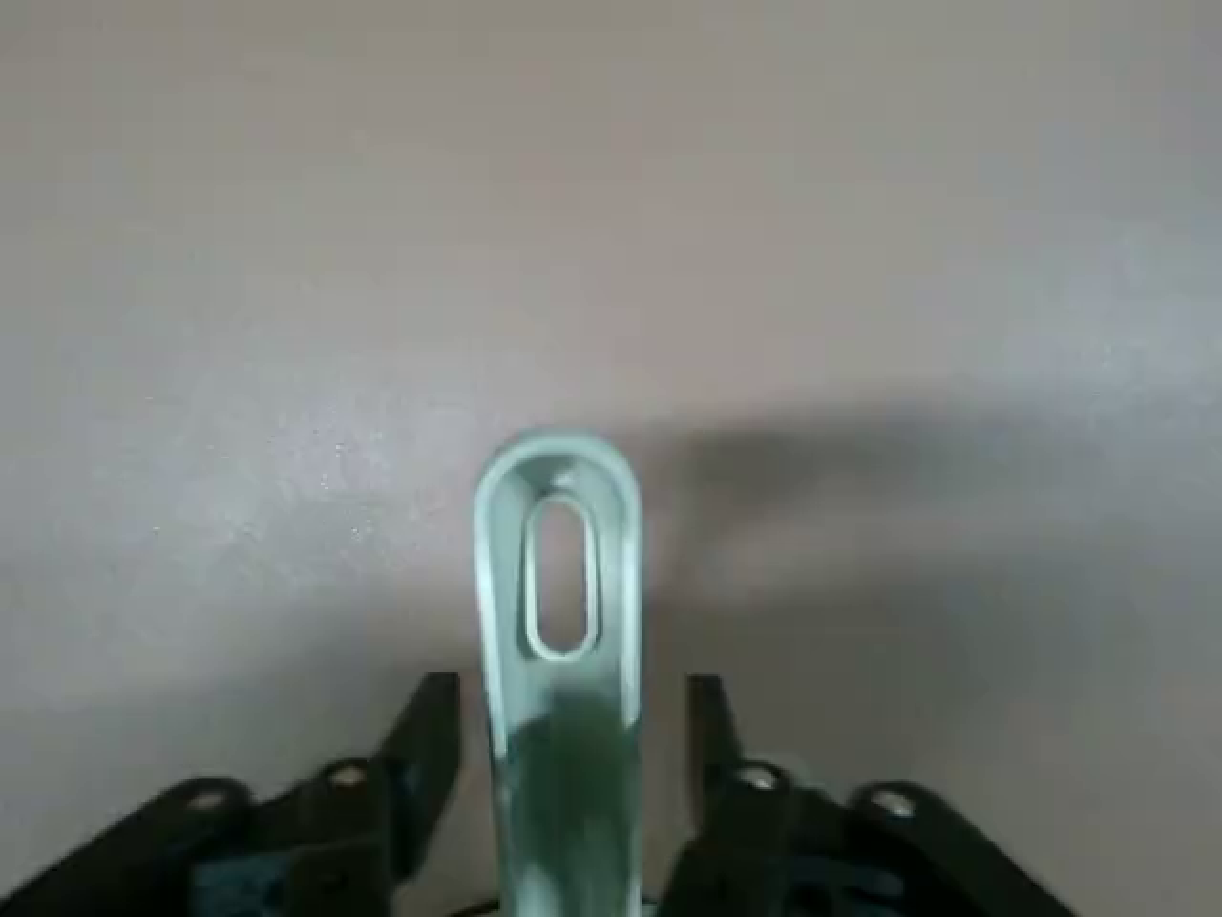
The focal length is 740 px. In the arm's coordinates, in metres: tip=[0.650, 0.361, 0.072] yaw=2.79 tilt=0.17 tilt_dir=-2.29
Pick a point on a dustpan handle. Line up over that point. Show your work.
Dustpan handle: at (558, 610)
Spot straight below the gripper: (575, 709)
Error right in the picture ≈ -0.006 m
Error up in the picture ≈ 0.011 m
Picture right, in the arm's axes = (cos(yaw), sin(yaw)) = (cos(2.79), sin(2.79)) = (-0.939, 0.344)
Picture up, in the arm's axes = (-sin(yaw), cos(yaw)) = (-0.344, -0.939)
Move = error right * picture right + error up * picture up = -0.006 * (-0.939, 0.344) + 0.011 * (-0.344, -0.939) = (0.002, -0.012) m
Goal = tip + move = (0.650, 0.361) + (0.002, -0.012) = (0.652, 0.349) m
Distance to move = sqrt(0.002^2 + (-0.012)^2) = 0.012 m
Lined up before the move (within 0.02 m)? 0.012 < 0.02, so yes
